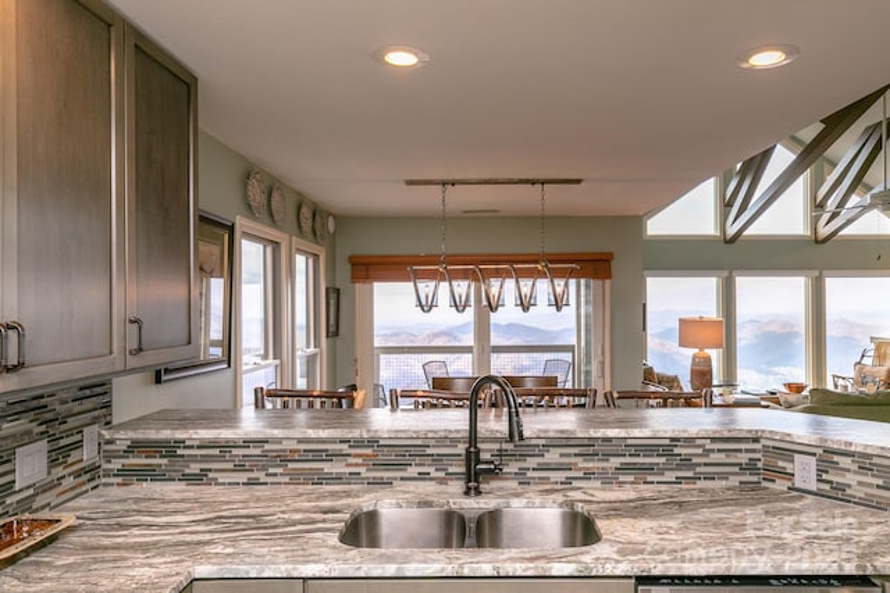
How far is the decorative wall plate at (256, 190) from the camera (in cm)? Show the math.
Edge pixels: (252, 169), (258, 217)
Actual size ≈ 28.6 cm
Size in the image = √((258 - 252)² + (217 - 169)²) = 48 px
Focal length ≈ 630 px
Depth = focal length × actual size / size in the image = 630 × 28.6 / 48 = 375.4 cm
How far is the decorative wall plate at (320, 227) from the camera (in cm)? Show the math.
Edge pixels: (319, 209), (319, 241)
Actual size ≈ 26.9 cm
Size in the image = 241 - 209 = 32 px
Depth = focal length × actual size / size in the image = 630 × 26.9 / 32 = 529.6 cm
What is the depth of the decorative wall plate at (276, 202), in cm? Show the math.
Edge pixels: (276, 184), (276, 225)
Actual size ≈ 26.9 cm
Size in the image = 225 - 184 = 41 px
Depth = focal length × actual size / size in the image = 630 × 26.9 / 41 = 413.3 cm
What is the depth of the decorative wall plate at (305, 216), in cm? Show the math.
Edge pixels: (304, 200), (304, 236)
Actual size ≈ 27.1 cm
Size in the image = 236 - 200 = 36 px
Depth = focal length × actual size / size in the image = 630 × 27.1 / 36 = 474.2 cm
